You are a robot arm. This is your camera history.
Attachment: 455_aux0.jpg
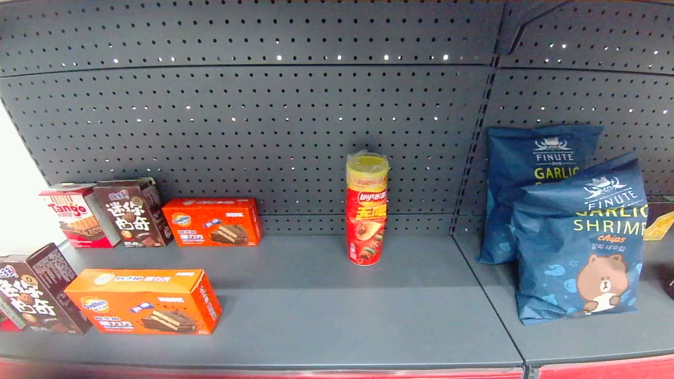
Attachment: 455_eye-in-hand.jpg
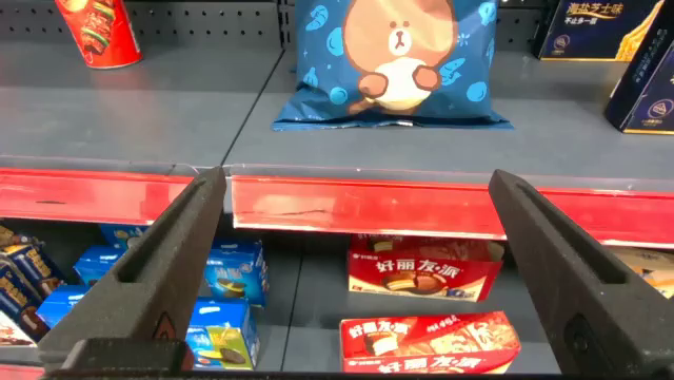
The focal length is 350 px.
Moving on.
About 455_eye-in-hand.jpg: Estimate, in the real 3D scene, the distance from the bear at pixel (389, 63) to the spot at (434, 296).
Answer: about 20.9 inches
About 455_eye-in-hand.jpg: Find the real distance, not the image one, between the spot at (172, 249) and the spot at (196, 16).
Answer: about 19.5 inches
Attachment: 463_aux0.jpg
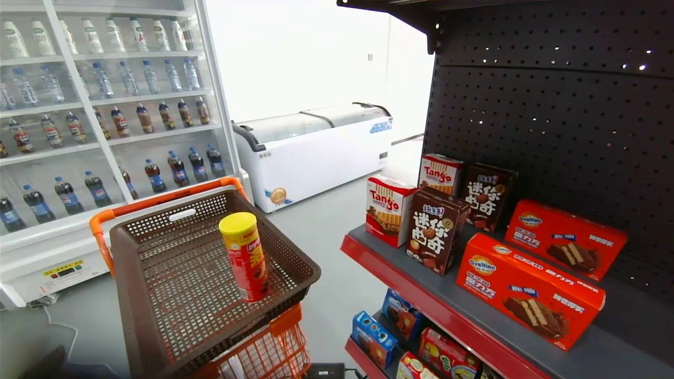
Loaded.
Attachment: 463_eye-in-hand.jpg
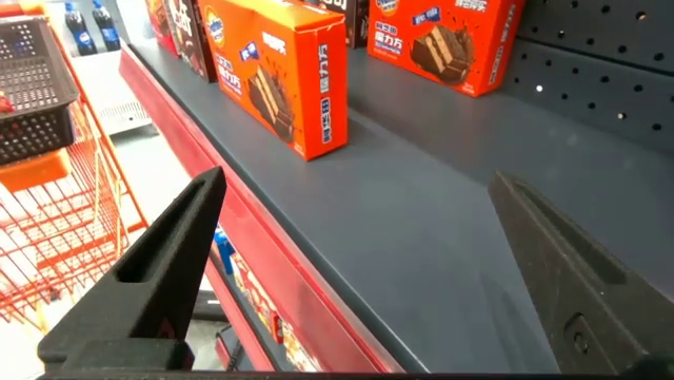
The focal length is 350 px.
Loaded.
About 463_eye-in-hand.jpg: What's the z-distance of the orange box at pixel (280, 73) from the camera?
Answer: about 10.4 inches
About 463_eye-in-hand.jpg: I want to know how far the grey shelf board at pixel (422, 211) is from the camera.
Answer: about 9.2 inches
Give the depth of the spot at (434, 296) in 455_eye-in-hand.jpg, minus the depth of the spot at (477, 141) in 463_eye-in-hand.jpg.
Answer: 15.0 inches
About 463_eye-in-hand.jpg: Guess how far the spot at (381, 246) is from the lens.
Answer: about 8.3 inches
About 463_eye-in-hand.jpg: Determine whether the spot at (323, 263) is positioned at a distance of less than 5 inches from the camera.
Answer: no
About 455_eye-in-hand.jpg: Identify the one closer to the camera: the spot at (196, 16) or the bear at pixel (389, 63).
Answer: the bear at pixel (389, 63)
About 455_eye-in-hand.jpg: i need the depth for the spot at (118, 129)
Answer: about 12.8 inches
